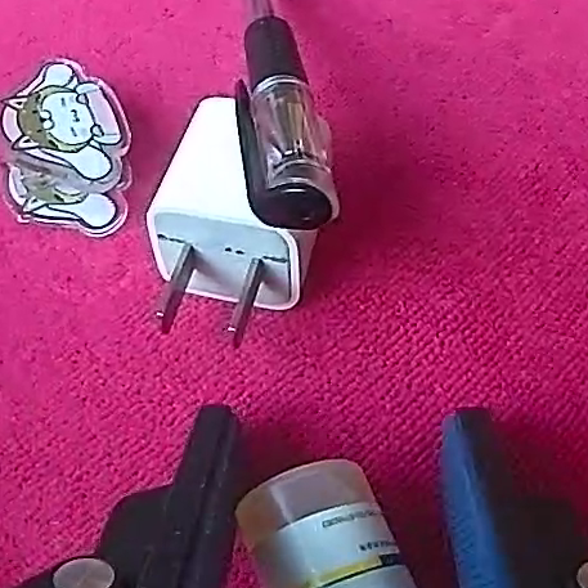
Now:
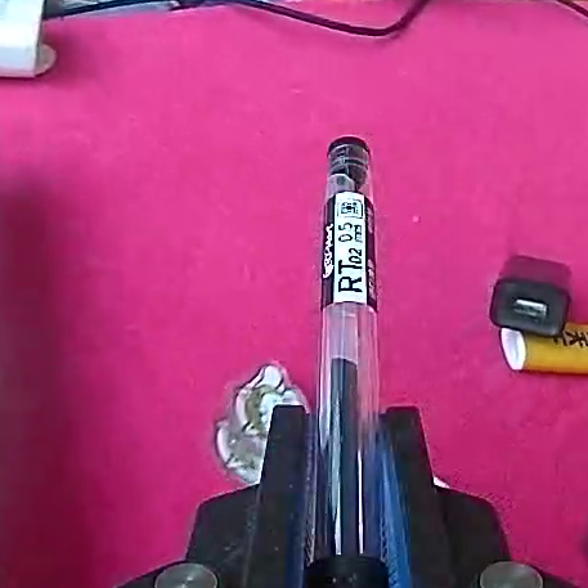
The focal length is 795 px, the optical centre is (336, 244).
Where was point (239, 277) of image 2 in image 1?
out of view
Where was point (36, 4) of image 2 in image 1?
out of view
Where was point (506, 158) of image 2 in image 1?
out of view
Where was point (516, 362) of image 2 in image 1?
out of view
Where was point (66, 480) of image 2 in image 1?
out of view
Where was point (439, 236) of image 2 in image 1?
out of view
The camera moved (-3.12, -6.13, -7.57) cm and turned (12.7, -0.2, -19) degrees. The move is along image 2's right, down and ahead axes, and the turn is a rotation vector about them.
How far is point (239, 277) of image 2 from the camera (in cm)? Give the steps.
Same point in image 1: out of view, so can't triangulate
Estimated depth ≈ 30.0 cm
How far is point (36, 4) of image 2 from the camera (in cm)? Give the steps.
Same point in image 1: out of view, so can't triangulate
Estimated depth ≈ 36.7 cm
